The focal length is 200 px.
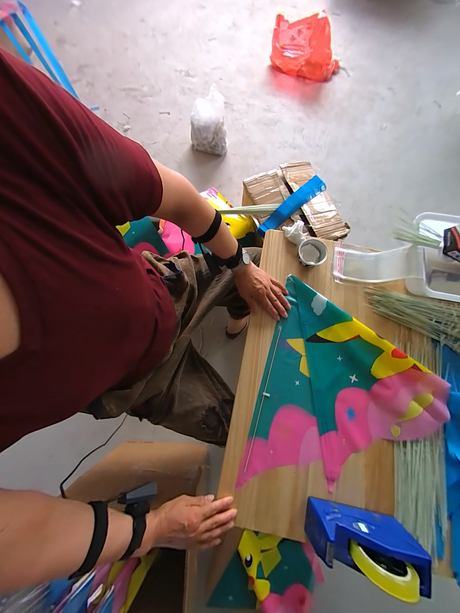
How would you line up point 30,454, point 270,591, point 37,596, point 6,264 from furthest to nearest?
point 30,454 → point 270,591 → point 37,596 → point 6,264

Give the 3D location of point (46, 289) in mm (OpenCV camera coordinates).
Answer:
(-160, -15, 177)

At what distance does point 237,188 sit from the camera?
1345 millimetres

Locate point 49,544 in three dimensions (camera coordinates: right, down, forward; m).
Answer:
(-0.243, 0.320, 0.272)

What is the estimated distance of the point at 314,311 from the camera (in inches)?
22.75

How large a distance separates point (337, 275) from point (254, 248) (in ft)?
0.881

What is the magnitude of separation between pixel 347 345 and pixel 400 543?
39.2 centimetres

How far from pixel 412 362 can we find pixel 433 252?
326 mm

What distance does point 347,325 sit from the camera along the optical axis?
562 mm

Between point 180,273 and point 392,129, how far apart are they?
1886 millimetres

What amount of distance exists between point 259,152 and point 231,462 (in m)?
1.762

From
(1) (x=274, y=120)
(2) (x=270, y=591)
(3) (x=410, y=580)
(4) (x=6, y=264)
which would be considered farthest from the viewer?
(1) (x=274, y=120)

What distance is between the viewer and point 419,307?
581mm

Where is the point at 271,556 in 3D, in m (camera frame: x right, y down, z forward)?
(0.171, 1.040, 0.841)

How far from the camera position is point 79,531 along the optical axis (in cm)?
30.6

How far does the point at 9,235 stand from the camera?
151 millimetres

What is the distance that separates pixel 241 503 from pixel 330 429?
0.928 ft

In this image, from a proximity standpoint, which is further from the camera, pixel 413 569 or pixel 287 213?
pixel 287 213

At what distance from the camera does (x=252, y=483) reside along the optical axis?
51.4 cm

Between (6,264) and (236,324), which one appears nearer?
(6,264)

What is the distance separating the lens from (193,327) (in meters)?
0.552

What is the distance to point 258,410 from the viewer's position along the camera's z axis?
53.0 centimetres

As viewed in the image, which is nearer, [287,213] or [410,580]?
[410,580]
